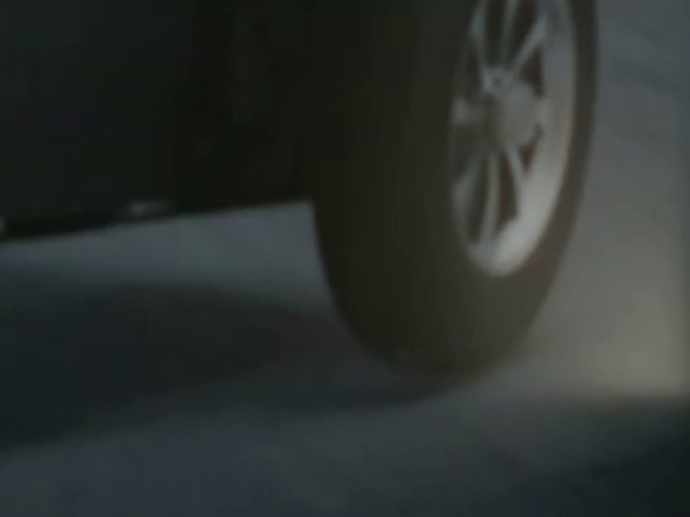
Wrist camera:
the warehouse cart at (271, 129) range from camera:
79 millimeters.
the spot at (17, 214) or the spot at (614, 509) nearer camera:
The spot at (17, 214).
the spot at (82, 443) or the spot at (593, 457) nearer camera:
The spot at (82, 443).
